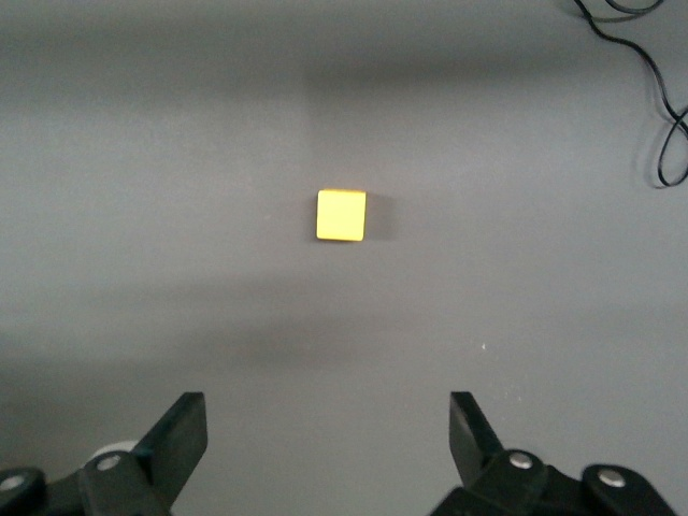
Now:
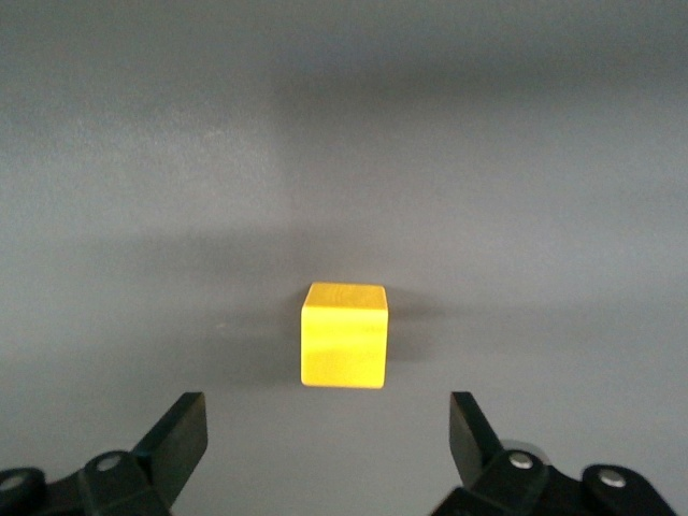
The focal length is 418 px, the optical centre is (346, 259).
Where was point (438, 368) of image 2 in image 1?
[398, 246]
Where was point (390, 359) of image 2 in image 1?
[369, 239]
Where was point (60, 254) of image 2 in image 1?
[177, 171]
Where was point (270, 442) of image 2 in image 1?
[294, 294]
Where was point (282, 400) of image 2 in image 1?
[303, 265]
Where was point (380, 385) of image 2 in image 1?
[360, 239]
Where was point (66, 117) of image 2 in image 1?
[188, 91]
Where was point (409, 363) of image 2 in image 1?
[380, 242]
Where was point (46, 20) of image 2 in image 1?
[183, 38]
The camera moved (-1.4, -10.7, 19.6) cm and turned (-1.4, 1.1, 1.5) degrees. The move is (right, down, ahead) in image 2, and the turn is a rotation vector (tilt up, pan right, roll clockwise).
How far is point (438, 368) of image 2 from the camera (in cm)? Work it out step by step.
In image 1: (398, 246)
Lens distortion: small
Without the rotation = (398, 246) rotated by (1.4, -1.1, -1.5) degrees = (389, 235)
Disparity in y = 235 - 368 = -133 px
Pixels from centre = 235 - 259 = -24 px
Depth = (focal length · move down - pixels from centre · move ahead) / disparity = (418 · (-10.7) - (-24) · 19.6) / (-133) = (-4472.6 - (-470.4)) / (-133) = -4002.2 / (-133) = 30.1 cm
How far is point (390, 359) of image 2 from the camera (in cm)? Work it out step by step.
In image 1: (369, 239)
Lens distortion: small
Without the rotation = (369, 239) rotated by (1.4, -1.1, -1.5) degrees = (360, 228)
Disparity in y = 228 - 359 = -131 px
Pixels from centre = 228 - 259 = -31 px
Depth = (focal length · move down - pixels from centre · move ahead) / disparity = (418 · (-10.7) - (-31) · 19.6) / (-131) = (-4472.6 - (-607.6)) / (-131) = -3865 / (-131) = 29.5 cm
